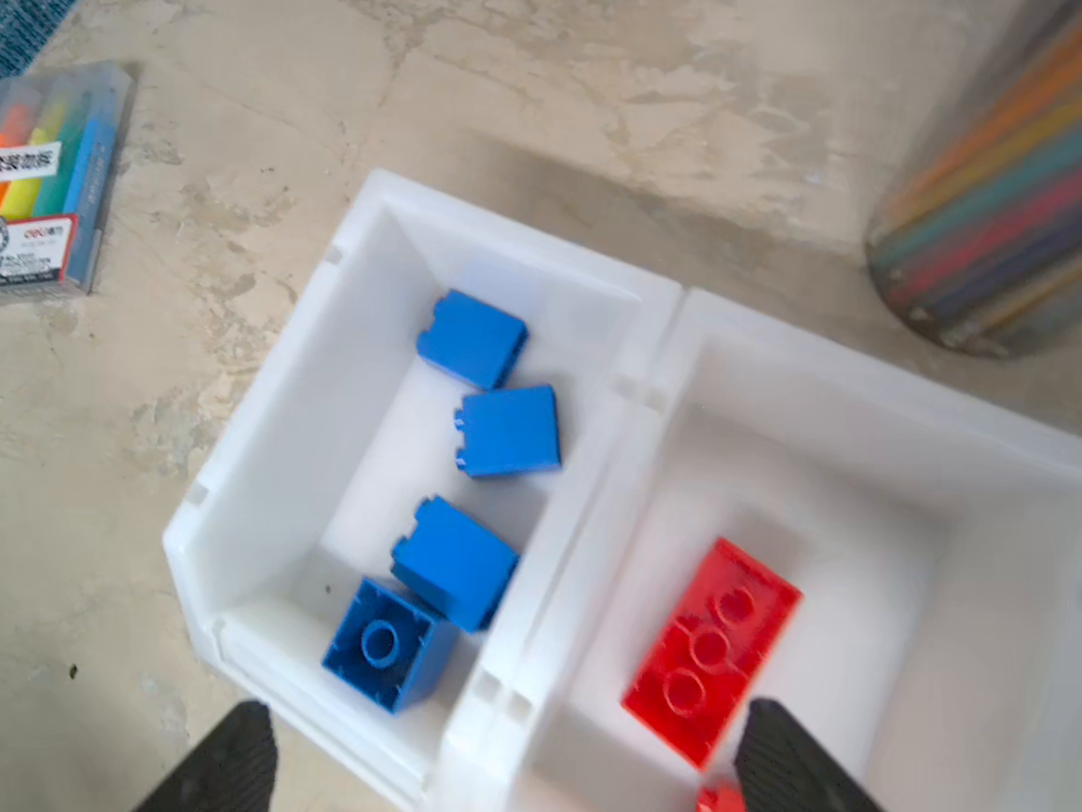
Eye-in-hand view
Query: Estimate the camera's range to the red lego at (737, 602). I need it in centimeters. Format: JSON
Result: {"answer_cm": 21.7}
Query: The red lego at (737, 602): how long? I need it in centimeters. Format: JSON
Result: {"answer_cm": 6.4}
Query: What distance is the small blue lego at (471, 342) from the camera at? I need it in centimeters. Format: JSON
Result: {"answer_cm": 27.2}
